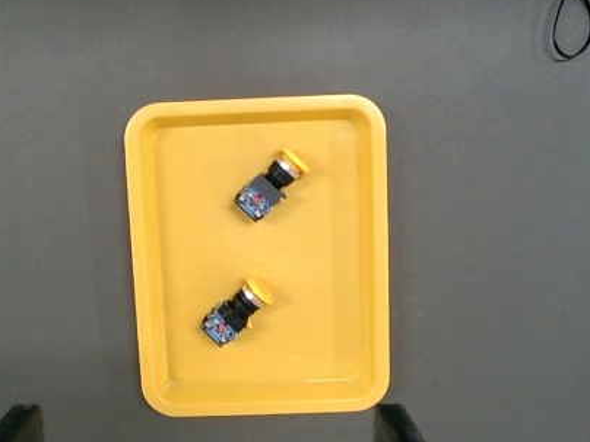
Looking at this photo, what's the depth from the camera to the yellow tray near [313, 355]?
62.2 cm
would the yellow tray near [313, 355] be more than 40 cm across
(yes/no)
no
